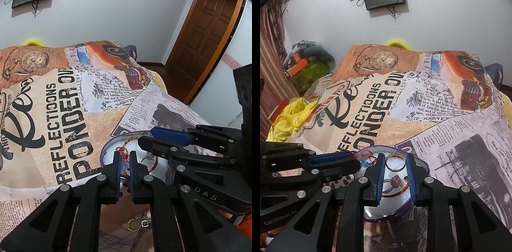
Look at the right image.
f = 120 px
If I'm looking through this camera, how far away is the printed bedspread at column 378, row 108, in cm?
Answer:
26.0 cm
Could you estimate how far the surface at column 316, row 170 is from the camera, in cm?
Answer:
8.7 cm
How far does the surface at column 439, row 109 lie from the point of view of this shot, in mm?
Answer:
237 mm
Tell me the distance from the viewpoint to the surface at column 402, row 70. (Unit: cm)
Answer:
44.1 cm
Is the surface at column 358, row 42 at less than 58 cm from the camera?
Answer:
No
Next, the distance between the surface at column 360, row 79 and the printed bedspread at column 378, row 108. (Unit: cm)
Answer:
24.7 cm
